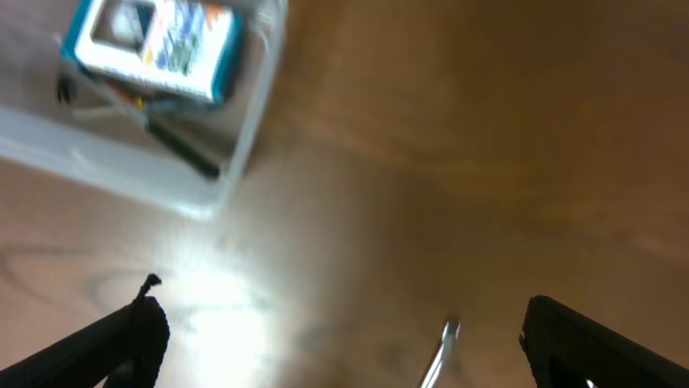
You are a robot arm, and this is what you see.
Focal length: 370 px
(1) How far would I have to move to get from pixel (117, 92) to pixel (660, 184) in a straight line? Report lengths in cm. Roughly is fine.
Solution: The distance from pixel (117, 92) to pixel (660, 184) is 57 centimeters.
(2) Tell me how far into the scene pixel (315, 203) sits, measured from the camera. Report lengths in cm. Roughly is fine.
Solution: Measured from the camera, pixel (315, 203) is 39 centimeters away.
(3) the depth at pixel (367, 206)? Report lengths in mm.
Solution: Pixel (367, 206) has a depth from the camera of 388 millimeters.
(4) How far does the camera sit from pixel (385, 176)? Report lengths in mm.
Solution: Pixel (385, 176) is at a depth of 384 millimeters.
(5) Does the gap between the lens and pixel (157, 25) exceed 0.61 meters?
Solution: no
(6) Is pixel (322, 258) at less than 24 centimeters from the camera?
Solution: no
